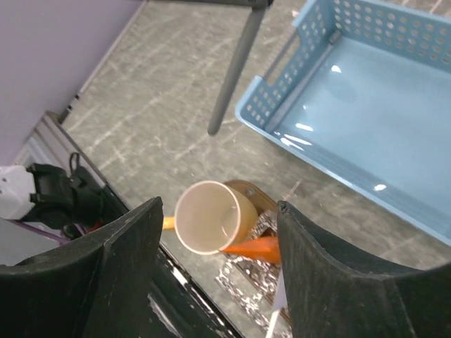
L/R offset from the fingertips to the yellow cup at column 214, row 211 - left by 1.5 cm
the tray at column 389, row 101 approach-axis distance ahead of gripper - 24.9 cm
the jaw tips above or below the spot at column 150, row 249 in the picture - above
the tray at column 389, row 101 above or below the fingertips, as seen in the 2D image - above
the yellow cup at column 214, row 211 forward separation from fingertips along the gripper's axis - 13.6 cm
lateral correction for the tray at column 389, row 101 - right by 21.9 cm
